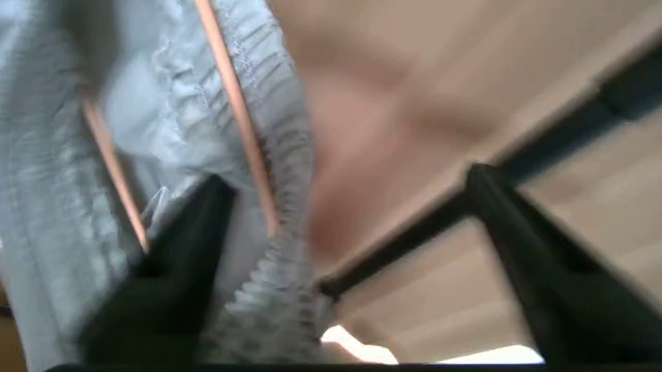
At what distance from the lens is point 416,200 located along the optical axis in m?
0.561

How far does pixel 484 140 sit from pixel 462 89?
9.3 cm

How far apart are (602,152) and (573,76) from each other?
159mm

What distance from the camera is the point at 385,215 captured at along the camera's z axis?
1.977ft

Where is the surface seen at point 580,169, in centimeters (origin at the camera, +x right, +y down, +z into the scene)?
(36.0, -2.2, 47.7)

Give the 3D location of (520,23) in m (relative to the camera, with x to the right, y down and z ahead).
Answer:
(0.180, -0.149, 0.312)

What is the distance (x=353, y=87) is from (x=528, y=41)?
0.178 meters

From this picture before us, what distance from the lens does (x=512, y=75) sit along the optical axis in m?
0.358

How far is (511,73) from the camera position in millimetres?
356

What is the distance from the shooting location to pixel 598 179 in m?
0.490

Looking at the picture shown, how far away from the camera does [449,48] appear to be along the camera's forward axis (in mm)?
338

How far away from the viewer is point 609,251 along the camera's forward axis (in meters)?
0.641

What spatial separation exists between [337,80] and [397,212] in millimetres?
286

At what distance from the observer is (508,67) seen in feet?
1.149

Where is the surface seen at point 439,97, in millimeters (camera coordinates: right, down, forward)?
(130, -100, 389)

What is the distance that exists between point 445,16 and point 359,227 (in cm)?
41.0

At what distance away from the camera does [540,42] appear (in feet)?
1.068

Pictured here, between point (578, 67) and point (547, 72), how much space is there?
2.8cm
